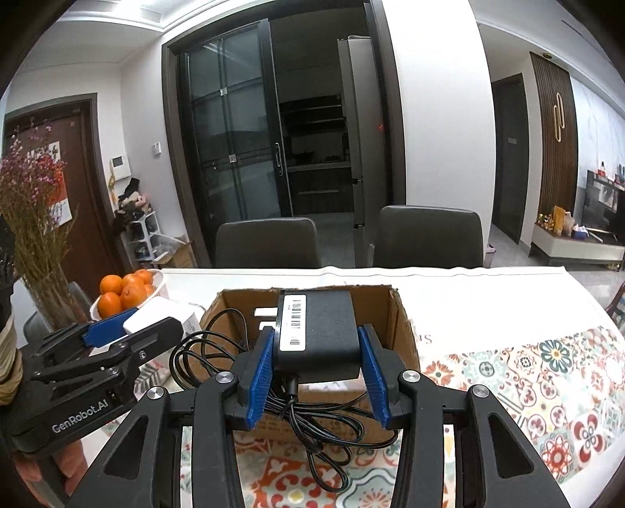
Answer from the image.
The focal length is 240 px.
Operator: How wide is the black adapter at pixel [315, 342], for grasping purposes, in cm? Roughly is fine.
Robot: 4cm
